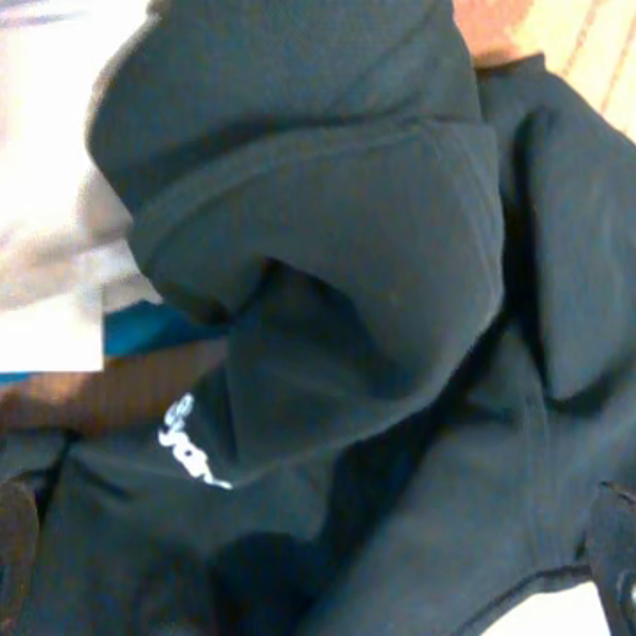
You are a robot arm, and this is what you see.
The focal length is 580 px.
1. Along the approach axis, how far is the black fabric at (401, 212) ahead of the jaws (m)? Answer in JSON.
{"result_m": 0.079}
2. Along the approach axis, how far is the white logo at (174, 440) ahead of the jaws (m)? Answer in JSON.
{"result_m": 0.070}
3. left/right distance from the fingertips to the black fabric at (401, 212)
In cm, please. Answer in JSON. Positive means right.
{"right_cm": 2.3}
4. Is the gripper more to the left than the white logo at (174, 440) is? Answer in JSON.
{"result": false}
